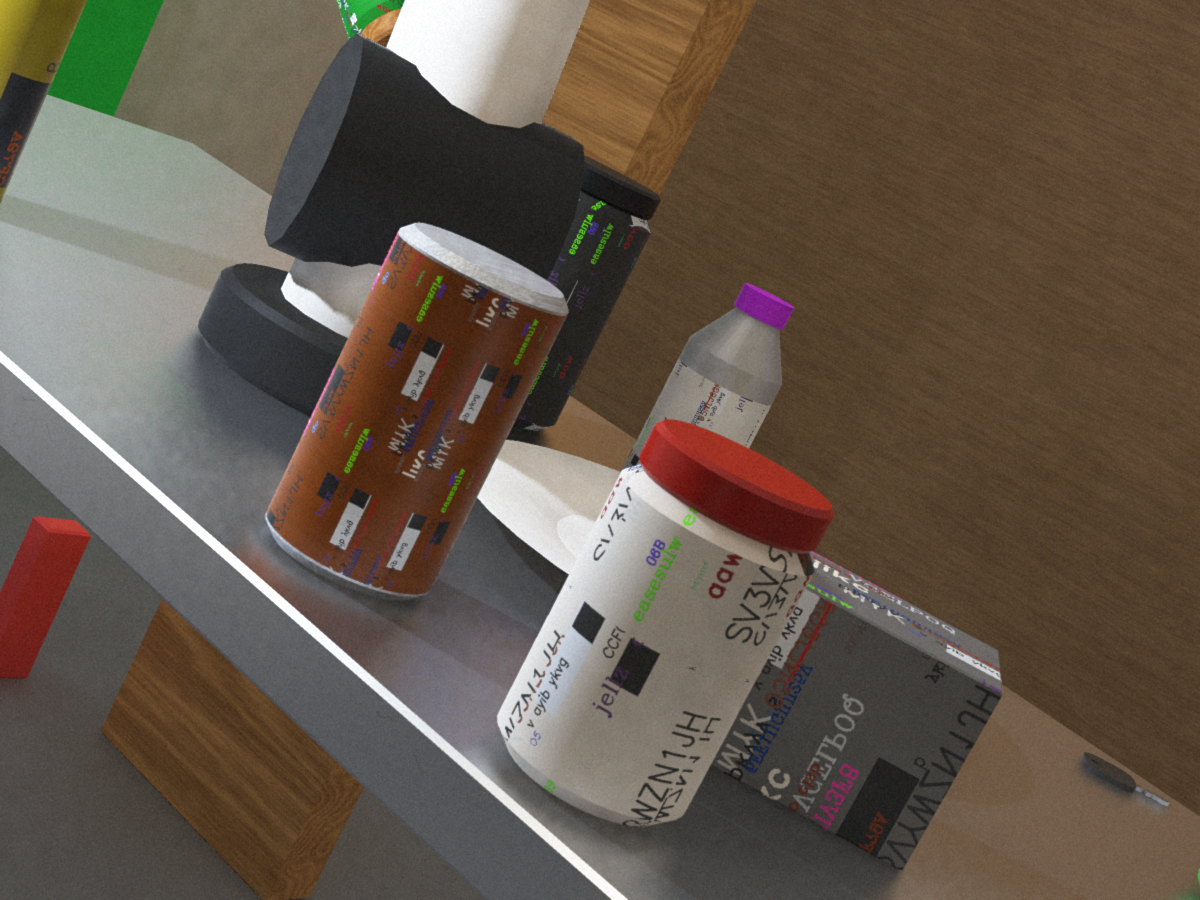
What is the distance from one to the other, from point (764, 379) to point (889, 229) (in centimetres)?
333.7

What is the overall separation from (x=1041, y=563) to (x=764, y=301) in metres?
3.17

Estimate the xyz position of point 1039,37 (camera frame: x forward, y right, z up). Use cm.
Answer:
(408.4, 97.4, 91.4)

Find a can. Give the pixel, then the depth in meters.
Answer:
(414, 413), 0.627 meters

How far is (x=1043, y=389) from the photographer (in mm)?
4028

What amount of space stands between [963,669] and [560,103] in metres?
1.67

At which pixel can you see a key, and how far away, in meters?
(1117, 776), 0.912 meters

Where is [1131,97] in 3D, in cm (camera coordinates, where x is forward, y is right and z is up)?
(397.4, 114.6, 76.0)

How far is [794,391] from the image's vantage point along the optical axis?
170.18 inches

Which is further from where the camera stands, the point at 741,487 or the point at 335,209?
the point at 335,209

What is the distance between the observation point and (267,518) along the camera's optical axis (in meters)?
0.66

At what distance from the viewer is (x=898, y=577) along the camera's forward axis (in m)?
4.17

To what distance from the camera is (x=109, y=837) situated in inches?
91.07

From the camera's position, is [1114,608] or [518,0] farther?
[1114,608]

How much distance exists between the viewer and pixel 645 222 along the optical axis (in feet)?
3.35

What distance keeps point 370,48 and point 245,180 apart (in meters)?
0.58

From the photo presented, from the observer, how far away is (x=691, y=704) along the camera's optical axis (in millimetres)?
547

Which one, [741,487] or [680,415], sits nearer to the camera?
[741,487]

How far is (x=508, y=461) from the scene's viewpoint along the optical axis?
880 mm
